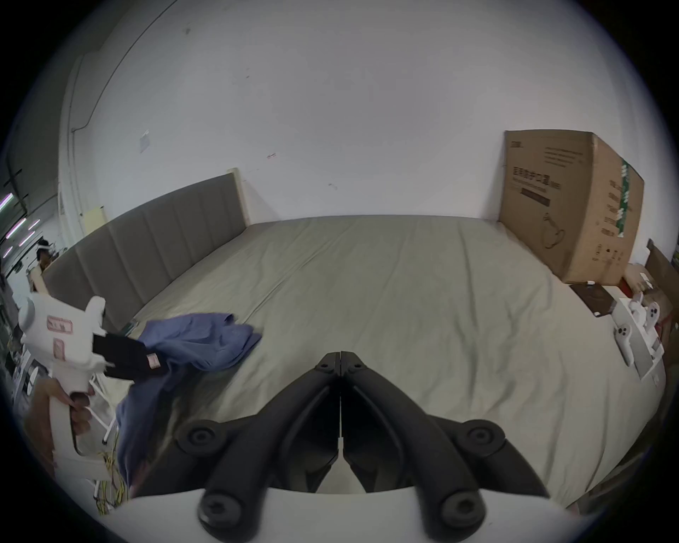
Is the spot at pixel (367, 243) or the spot at pixel (209, 119) the nearer one? Answer: the spot at pixel (367, 243)
Estimate depth: the spot at pixel (281, 310). Round it. Say it as you would aloud. Answer: eighteen inches
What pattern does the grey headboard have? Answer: vertical padded panels
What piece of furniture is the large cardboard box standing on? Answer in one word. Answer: bed
How far into the scene is the spot at pixel (377, 185), counting from the camera? Round it. Say it as you would aloud. Answer: thirty-seven inches
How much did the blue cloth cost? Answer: The photo can't show what the blue cloth cost, so I can't tell.
Check whether the shirt @ (204, 339) lies at a greater depth than the spot at pixel (442, 266). Answer: nope
